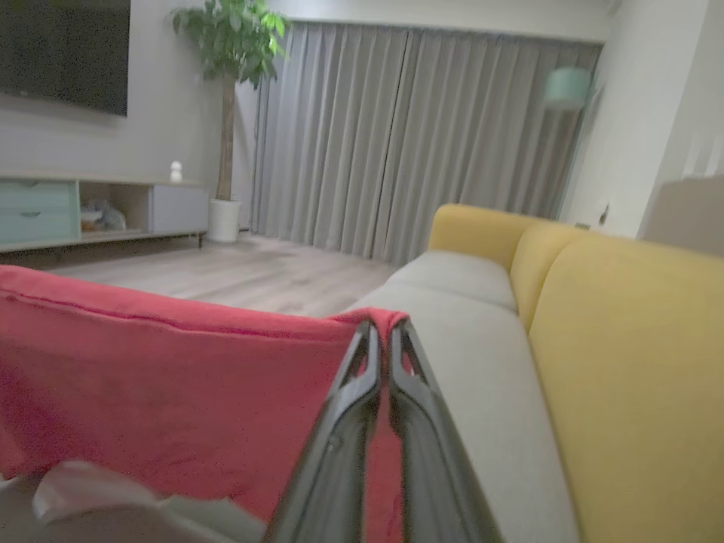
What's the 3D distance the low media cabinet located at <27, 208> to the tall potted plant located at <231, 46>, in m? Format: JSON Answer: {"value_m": 1.85}
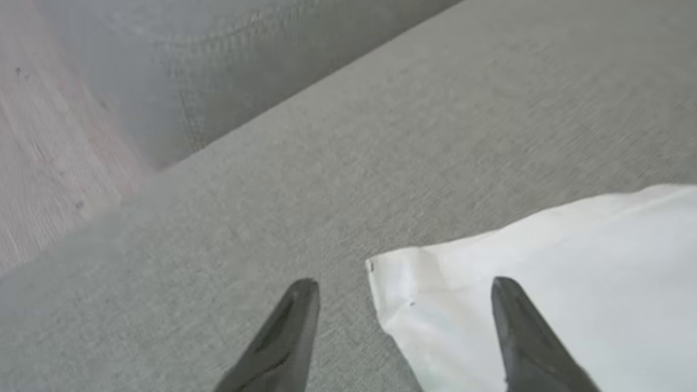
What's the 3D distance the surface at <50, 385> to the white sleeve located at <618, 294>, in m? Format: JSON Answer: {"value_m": 0.23}
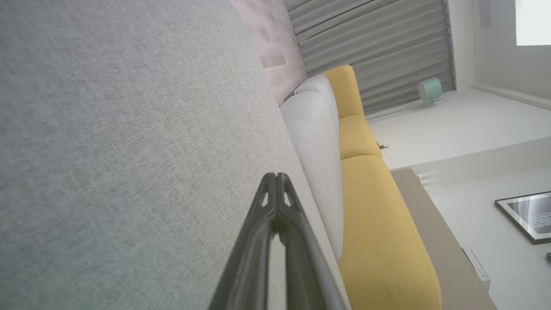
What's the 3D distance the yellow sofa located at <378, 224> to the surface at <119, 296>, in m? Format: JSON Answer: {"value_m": 1.07}
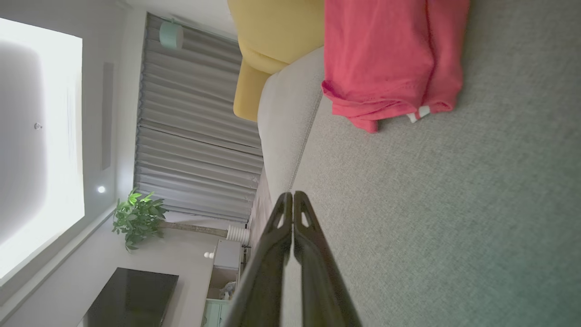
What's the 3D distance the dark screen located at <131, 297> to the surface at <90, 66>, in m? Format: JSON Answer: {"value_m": 2.71}
